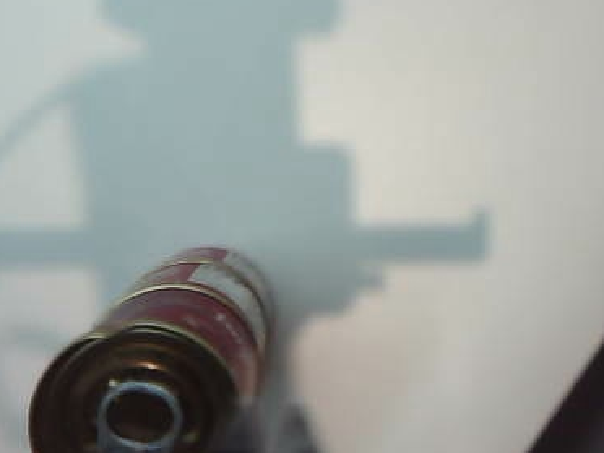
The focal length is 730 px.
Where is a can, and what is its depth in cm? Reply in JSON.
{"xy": [132, 405], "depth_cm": 18.7}
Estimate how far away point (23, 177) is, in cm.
28.8
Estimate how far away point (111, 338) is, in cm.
18.6
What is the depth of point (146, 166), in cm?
29.0
